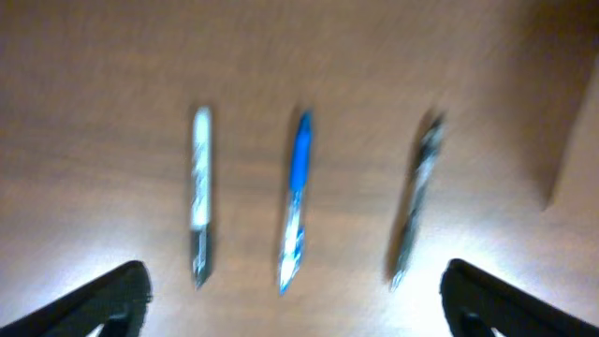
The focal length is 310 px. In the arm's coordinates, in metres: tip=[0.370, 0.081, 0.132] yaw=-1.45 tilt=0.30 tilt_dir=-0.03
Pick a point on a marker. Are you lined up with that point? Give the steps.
Marker: pixel (201, 188)
Spot straight below the gripper: (290, 186)
Error right in the image ≈ -0.067 m
Error up in the image ≈ -0.002 m
Image right, in the arm's axes = (cos(yaw), sin(yaw)) = (cos(-1.45), sin(-1.45)) = (0.121, -0.993)
Image up, in the arm's axes = (-sin(yaw), cos(yaw)) = (0.993, 0.121)
Move = error right × image right + error up × image up = -0.067 × (0.121, -0.993) + (-0.002) × (0.993, 0.121) = (-0.010, 0.066) m
Target = tip + move = (0.370, 0.081) + (-0.010, 0.066) = (0.360, 0.147) m
Distance to move = √((-0.010)² + 0.066²) = 0.067 m
Lined up (within 0.02 m)? 0.067 ≥ 0.02, so no
